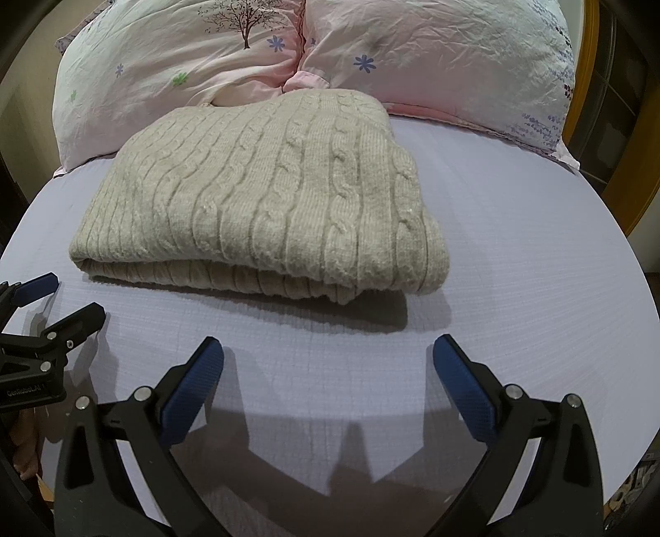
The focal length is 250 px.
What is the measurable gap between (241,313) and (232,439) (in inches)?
2.39

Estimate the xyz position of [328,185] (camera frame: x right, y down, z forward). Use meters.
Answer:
(0.000, -0.035, 0.100)

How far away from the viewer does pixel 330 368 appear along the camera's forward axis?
0.10 m

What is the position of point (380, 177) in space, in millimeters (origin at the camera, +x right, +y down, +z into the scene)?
(21, -38, 97)

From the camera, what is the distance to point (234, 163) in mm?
110

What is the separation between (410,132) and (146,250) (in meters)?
0.27

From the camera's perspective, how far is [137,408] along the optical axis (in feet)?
0.16

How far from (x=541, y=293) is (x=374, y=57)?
10.91 inches

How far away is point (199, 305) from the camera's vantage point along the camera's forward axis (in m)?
0.12

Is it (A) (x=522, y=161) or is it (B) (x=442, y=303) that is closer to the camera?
(B) (x=442, y=303)

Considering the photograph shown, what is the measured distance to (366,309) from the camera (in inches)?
4.79

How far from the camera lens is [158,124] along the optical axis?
16.0 centimetres

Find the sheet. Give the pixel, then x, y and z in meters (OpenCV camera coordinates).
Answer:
(515,256), at (0.130, -0.010, 0.142)

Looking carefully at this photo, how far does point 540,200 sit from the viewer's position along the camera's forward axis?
7.19 inches

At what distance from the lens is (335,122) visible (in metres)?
0.11

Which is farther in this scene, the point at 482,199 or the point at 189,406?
the point at 482,199

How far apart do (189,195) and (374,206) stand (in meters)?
0.08
